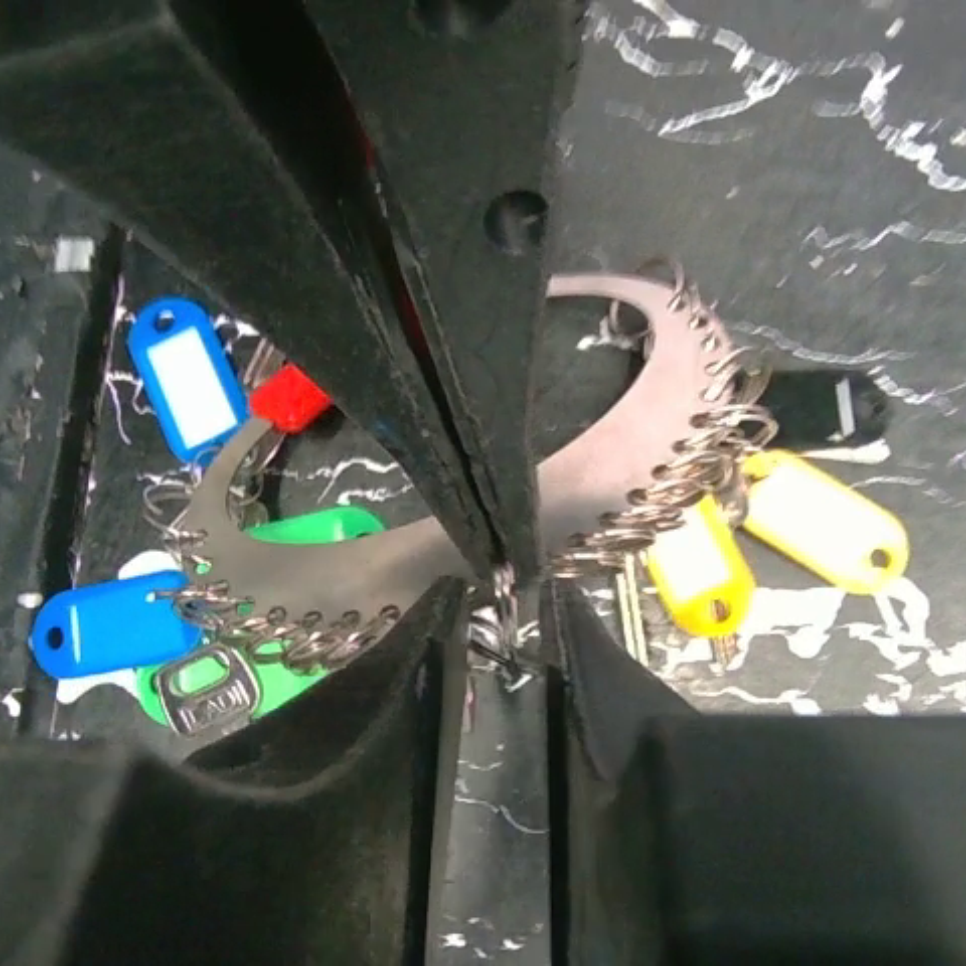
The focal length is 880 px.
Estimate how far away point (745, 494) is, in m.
0.218
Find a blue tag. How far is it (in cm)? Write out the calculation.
Location: (107, 628)
Opposite edges: (104, 582), (121, 669)
Span in pixels = sqrt((121 - 104)^2 + (669 - 582)^2) = 89 px
Actual span: about 2.1 cm
Depth = focal length * actual span / span in pixels = 880 * 2.1 / 89 = 20.8 cm
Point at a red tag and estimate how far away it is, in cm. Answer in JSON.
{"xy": [284, 401], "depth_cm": 21.5}
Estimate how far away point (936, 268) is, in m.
0.235
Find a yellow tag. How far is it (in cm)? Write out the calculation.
Location: (812, 518)
Opposite edges: (753, 481), (901, 572)
Span in pixels = sqrt((901 - 753)^2 + (572 - 481)^2) = 174 px
Actual span: about 4.4 cm
Depth = focal length * actual span / span in pixels = 880 * 4.4 / 174 = 22.3 cm
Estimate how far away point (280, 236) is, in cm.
9.4
